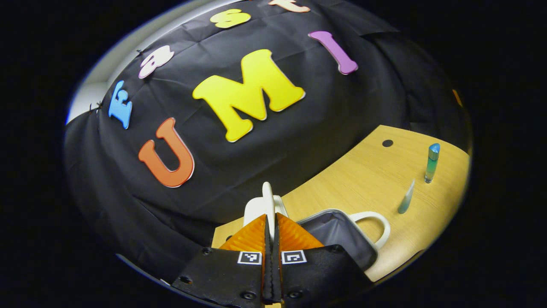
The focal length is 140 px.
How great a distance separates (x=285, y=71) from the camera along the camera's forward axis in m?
0.396

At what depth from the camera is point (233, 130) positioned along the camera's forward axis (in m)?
0.453

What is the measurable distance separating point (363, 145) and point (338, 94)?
0.281 metres

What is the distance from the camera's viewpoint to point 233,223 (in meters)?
0.556

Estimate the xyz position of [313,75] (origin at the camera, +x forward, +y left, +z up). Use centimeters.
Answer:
(40.2, -15.0, 33.8)

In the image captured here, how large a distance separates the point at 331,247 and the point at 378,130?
2.299 feet

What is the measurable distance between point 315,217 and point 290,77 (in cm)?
51.6

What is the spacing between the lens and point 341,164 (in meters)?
0.516

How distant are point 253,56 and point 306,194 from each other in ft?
2.079

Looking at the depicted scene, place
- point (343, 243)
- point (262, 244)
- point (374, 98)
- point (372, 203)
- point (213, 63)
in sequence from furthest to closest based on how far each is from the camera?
1. point (374, 98)
2. point (213, 63)
3. point (372, 203)
4. point (343, 243)
5. point (262, 244)

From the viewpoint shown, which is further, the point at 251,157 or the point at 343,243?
the point at 251,157

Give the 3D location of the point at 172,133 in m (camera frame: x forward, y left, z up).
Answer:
(0.437, 0.409, 0.104)

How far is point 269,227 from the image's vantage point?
109mm

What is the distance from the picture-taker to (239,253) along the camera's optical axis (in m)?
0.062

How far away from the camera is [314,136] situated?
479mm

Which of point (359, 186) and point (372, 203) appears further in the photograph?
point (359, 186)

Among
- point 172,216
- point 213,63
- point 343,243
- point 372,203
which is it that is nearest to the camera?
point 343,243

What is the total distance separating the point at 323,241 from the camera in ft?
0.916

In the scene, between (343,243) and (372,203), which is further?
(372,203)

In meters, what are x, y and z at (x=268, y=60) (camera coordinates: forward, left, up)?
(0.378, 0.016, 0.389)

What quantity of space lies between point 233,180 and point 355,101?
62.1 cm

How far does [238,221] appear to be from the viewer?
55.6 cm

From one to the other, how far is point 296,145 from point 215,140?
29.7 cm
